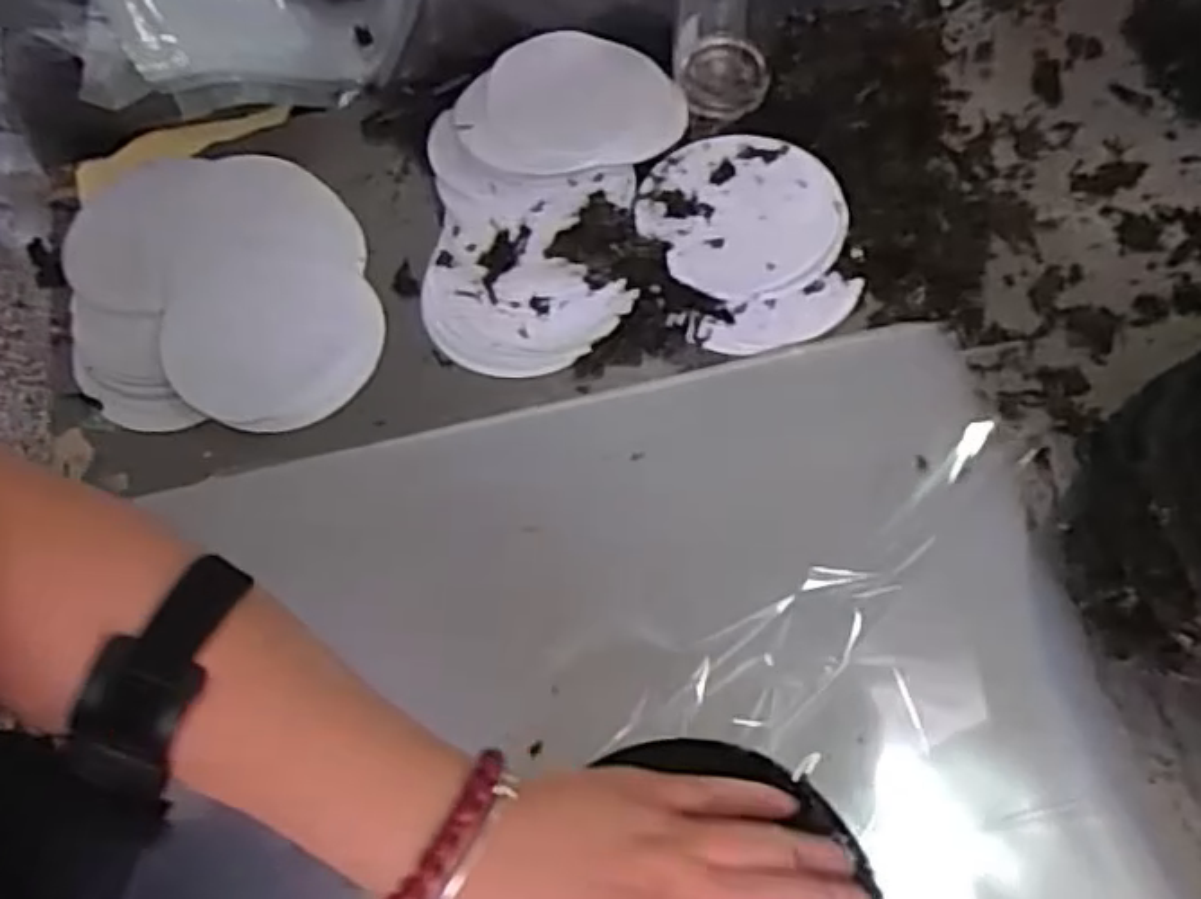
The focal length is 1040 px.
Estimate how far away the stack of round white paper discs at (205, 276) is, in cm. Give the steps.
Endpoints: (70, 308), (384, 311)
True span ~ 19.7 cm
Span in the image = sqrt((384 - 70)**2 + (311 - 308)**2) = 314 px
Distance = focal length * true span / span in the image = 1040 * 19.7 / 314 = 65.2 cm
